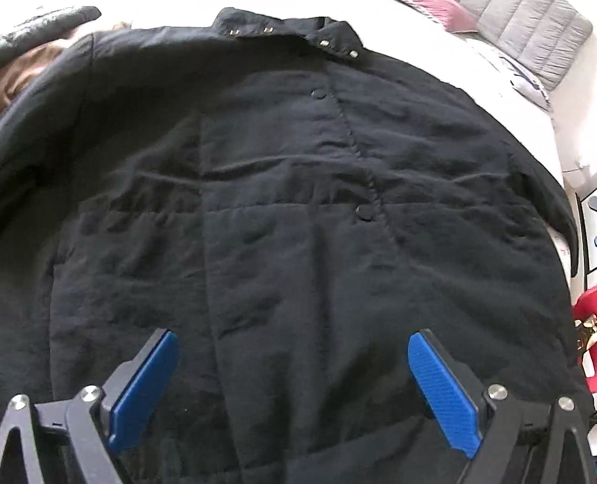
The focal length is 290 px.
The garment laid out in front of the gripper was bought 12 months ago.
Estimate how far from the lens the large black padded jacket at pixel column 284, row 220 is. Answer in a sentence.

The photo places the large black padded jacket at pixel column 284, row 220 at a depth of 7.6 inches.

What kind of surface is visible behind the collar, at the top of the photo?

It is a white surface that looks like a bed covered with a sheet.

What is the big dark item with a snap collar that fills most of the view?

A black jacket

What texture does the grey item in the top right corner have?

Quilted, with stitched lines

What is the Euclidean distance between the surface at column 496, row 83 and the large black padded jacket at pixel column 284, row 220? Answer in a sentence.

distance from the surface at column 496, row 83 to the large black padded jacket at pixel column 284, row 220 is roughly 38.2 inches

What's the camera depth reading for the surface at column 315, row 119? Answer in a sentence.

In this image, the depth of the surface at column 315, row 119 is roughly 10.1 inches.

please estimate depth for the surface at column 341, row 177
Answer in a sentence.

The estimated depth of the surface at column 341, row 177 from the camera is 8.9 inches.

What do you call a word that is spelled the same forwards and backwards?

It is called a palindrome.

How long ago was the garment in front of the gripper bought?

It was bought 12 months ago.

